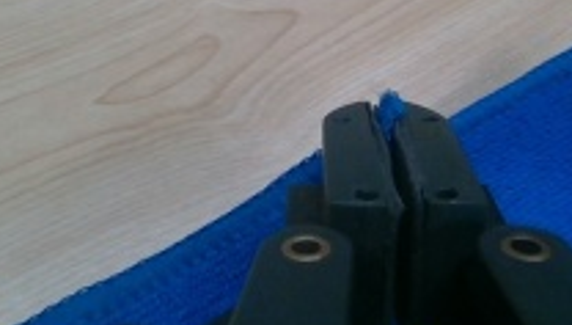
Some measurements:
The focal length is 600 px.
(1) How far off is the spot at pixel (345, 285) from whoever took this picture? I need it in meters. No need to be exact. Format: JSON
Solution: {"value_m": 0.07}
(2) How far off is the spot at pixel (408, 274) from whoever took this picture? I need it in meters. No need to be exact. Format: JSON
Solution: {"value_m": 0.08}
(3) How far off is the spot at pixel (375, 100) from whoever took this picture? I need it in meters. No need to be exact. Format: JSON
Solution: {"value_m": 0.17}
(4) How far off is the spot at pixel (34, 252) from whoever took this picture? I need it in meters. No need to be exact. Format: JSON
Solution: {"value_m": 0.14}
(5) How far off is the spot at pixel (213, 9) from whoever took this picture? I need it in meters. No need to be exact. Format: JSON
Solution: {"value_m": 0.17}
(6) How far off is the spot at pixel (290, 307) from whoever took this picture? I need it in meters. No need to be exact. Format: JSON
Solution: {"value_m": 0.06}
